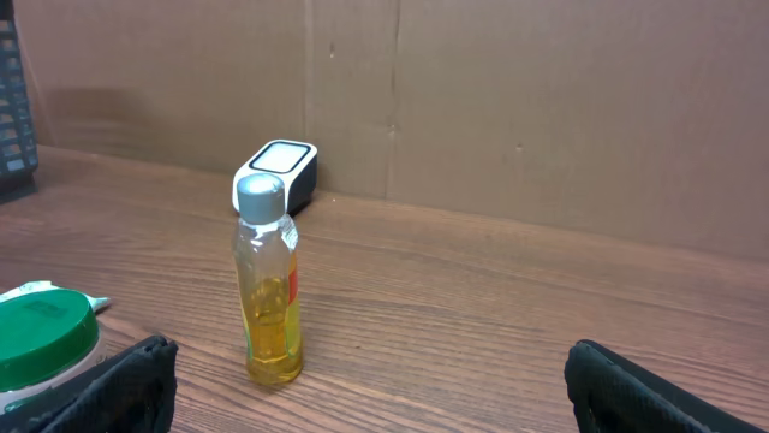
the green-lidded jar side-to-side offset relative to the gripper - Left: 0.194 m
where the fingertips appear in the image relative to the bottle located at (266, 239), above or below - Below
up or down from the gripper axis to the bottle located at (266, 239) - Down
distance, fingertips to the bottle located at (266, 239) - 0.186 m
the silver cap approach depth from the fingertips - 0.166 m
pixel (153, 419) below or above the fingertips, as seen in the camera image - Below
